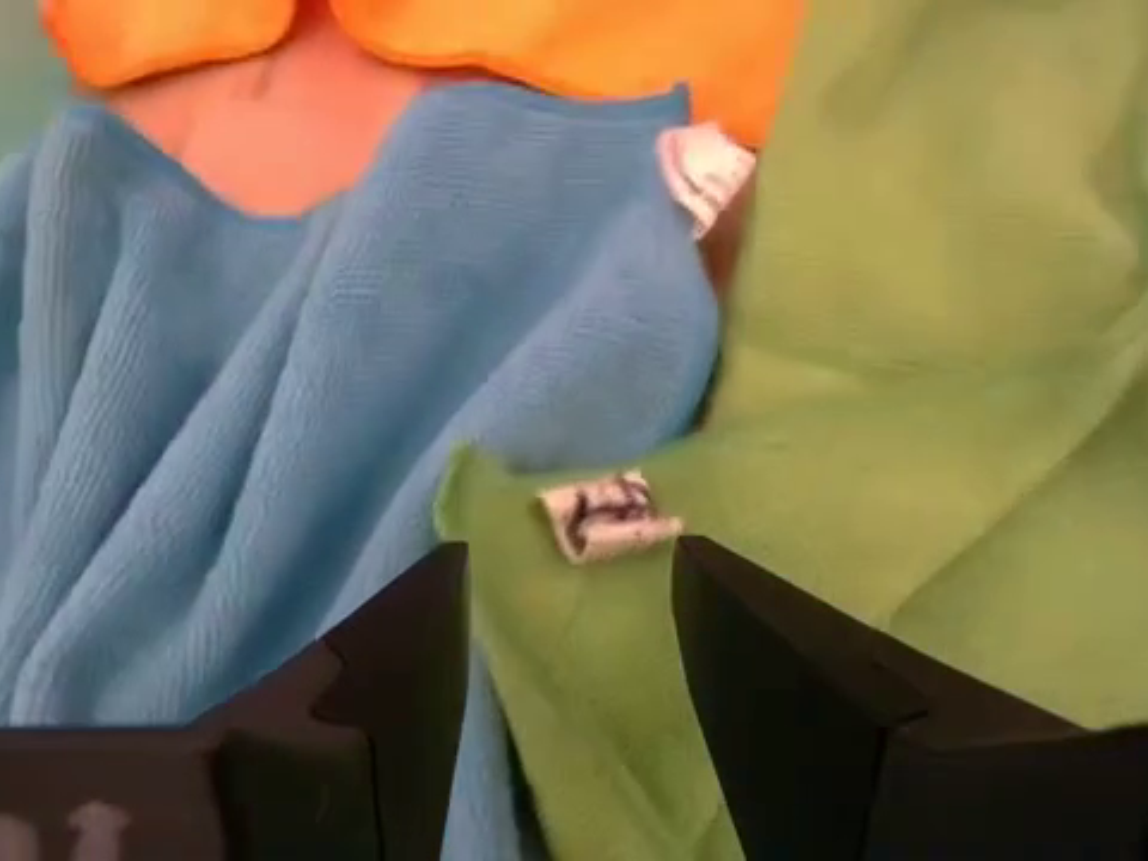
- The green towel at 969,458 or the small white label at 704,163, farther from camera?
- the small white label
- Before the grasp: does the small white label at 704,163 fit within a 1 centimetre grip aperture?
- no
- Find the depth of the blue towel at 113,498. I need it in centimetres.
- roughly 16 centimetres
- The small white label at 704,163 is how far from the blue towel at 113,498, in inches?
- roughly 6 inches
